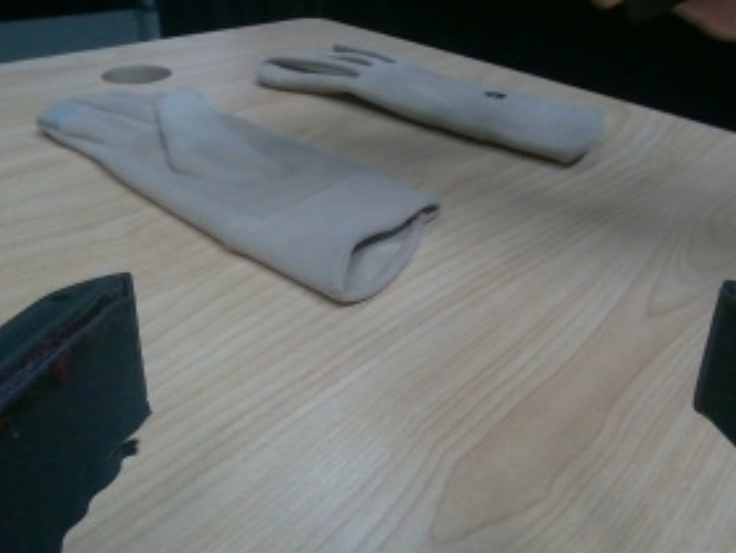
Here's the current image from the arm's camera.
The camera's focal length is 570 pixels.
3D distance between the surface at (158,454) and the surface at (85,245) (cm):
11.9
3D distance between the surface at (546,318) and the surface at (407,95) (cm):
21.1
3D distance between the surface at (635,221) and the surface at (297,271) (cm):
16.6
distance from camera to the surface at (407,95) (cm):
36.9
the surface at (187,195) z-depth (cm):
27.0
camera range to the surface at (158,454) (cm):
15.3
